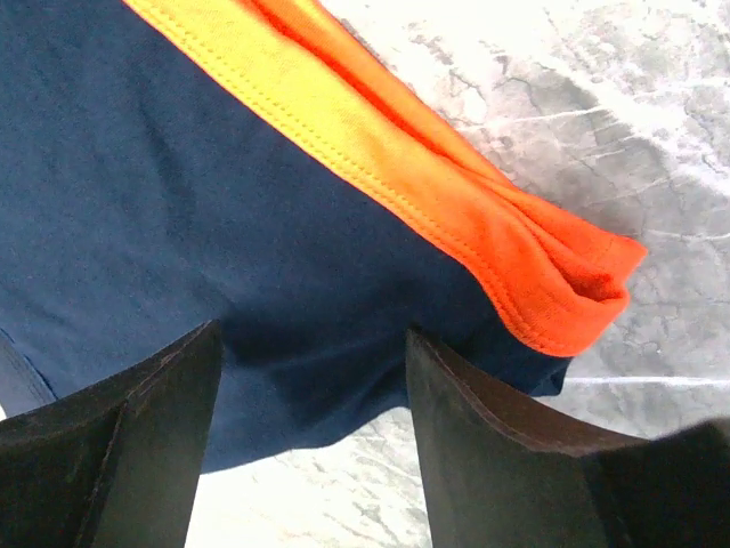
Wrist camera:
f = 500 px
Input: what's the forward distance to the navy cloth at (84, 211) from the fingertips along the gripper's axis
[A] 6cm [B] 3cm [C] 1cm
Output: B
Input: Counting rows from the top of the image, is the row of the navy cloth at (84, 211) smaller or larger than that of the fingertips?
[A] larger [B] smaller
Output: B
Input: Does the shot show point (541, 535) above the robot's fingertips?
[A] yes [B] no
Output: B
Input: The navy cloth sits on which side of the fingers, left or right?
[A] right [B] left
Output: B
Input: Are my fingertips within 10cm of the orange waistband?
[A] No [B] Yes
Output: B
